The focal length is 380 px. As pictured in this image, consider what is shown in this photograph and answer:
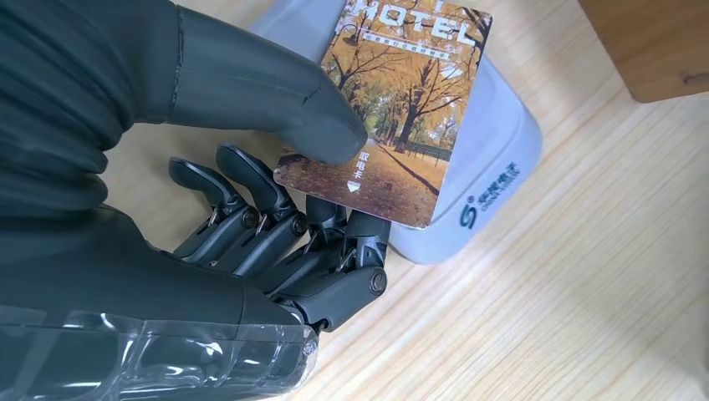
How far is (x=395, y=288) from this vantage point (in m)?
0.189

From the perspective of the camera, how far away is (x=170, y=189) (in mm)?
181

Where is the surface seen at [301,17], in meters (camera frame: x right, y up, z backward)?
(-0.023, 0.080, -0.166)

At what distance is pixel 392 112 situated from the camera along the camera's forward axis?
14.4 cm

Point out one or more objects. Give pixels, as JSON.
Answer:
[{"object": "card reader", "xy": [494, 159]}]

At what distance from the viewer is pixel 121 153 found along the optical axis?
176mm

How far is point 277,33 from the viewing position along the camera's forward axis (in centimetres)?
16.5

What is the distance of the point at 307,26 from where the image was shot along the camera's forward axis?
16.6 centimetres

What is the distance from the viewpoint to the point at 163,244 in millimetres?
181

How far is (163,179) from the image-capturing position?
18.0 cm

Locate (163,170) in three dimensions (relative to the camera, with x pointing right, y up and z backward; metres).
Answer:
(-0.091, 0.014, -0.180)
